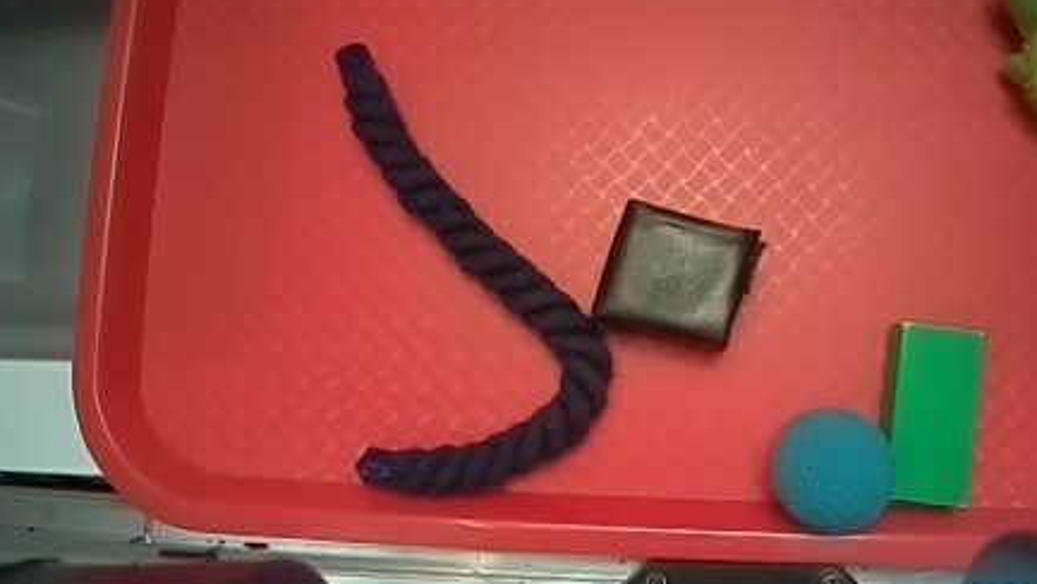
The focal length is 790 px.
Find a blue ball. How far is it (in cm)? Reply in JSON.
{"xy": [834, 463], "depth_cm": 24.9}
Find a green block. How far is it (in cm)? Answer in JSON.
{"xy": [935, 360], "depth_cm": 26.7}
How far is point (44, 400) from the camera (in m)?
0.291
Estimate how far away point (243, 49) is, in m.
0.295
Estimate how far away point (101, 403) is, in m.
0.269
